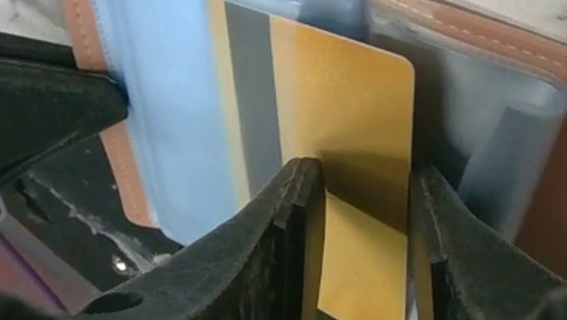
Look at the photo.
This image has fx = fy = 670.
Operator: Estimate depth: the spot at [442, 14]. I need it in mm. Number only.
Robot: 123
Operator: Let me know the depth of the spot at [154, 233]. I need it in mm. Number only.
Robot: 286
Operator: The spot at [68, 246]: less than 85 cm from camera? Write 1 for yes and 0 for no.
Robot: 1
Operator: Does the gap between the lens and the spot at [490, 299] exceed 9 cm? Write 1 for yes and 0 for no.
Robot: 0
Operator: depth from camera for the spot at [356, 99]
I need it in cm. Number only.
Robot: 13.4
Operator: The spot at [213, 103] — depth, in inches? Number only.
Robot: 6.5
